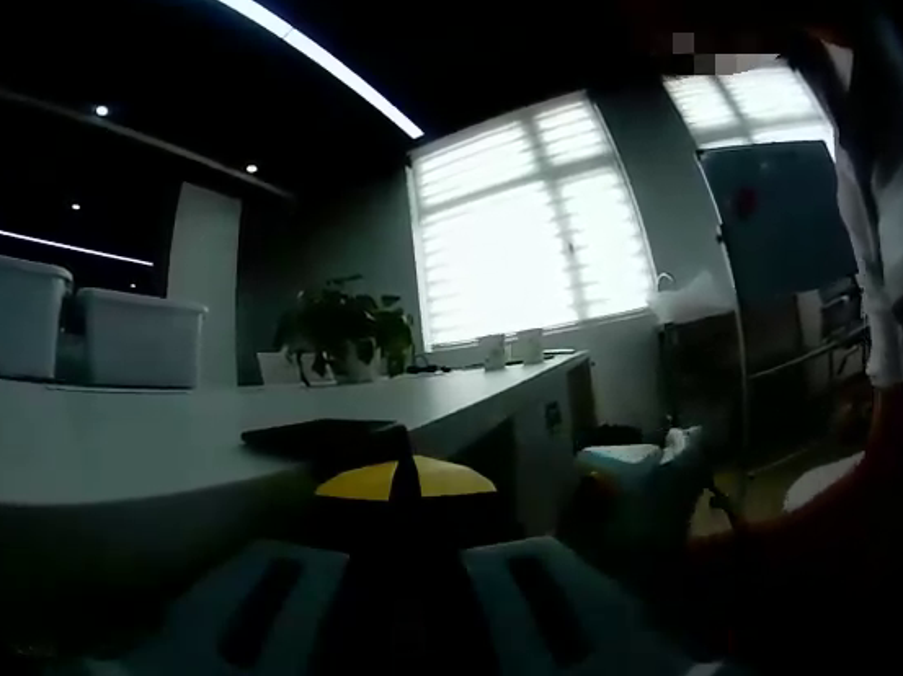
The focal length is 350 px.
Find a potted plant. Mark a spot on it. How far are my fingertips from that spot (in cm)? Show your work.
Where the fingertips would meet: pixel (399, 426), depth ≈ 12.4 cm
Potted plant: pixel (335, 327), depth ≈ 97.4 cm
Forward = object depth - fingertip depth = 97.4 - 12.4 = 85.0 cm
Right of the fingertips ≈ -19.9 cm
Down from the fingertips ≈ 4.7 cm
Distance = √(forward² + right² + down²) = √(85.0² + (-19.9)² + 4.7²) = 87.4 cm
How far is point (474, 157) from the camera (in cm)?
265.9
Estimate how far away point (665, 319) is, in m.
1.424
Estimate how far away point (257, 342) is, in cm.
376.7
